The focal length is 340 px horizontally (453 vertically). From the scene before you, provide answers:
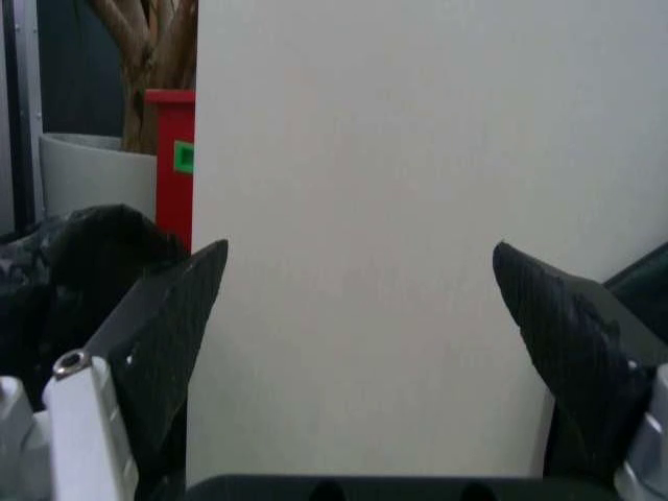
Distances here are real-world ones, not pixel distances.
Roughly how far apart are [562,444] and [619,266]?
0.494ft

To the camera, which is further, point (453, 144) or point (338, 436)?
point (338, 436)

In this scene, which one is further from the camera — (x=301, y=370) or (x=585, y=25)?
(x=301, y=370)

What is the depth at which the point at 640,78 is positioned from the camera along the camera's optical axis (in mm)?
321

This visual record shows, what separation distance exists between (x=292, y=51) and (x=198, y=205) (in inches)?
7.32

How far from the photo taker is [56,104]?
34.04 inches

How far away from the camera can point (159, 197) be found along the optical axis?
0.62 meters

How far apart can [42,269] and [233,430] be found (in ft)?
0.88

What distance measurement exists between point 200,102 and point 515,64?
357mm

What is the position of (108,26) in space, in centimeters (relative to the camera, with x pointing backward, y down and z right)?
(-74.7, -38.0, -50.5)

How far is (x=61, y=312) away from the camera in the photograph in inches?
14.45

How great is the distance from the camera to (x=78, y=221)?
393mm

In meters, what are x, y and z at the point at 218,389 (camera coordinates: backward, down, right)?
(-0.465, 0.144, -0.158)

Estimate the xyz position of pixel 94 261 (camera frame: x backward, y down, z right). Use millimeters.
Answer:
(-407, 9, -292)

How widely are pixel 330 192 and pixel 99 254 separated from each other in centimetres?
29.4

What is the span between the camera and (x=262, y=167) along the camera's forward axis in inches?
16.14

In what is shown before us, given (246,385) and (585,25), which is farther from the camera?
(246,385)

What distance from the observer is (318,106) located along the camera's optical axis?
387mm

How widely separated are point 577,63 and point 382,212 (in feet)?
0.72

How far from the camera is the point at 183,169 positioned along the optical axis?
59.0 centimetres

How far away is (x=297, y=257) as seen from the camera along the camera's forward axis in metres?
0.42
